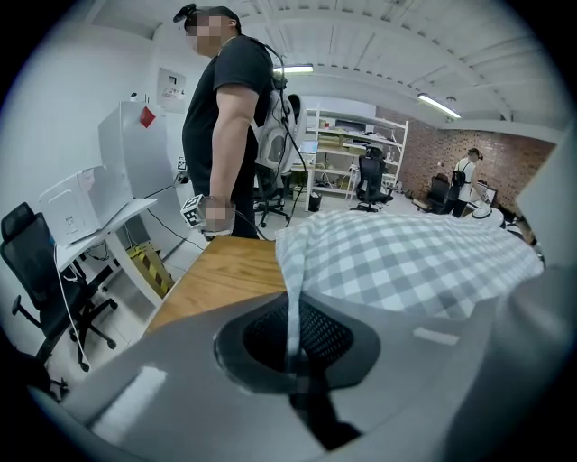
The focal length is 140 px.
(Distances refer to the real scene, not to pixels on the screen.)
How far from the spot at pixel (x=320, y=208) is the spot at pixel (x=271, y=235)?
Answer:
47.0 in
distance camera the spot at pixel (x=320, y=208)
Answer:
96.6 in
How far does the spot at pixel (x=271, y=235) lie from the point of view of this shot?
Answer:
65.8 in
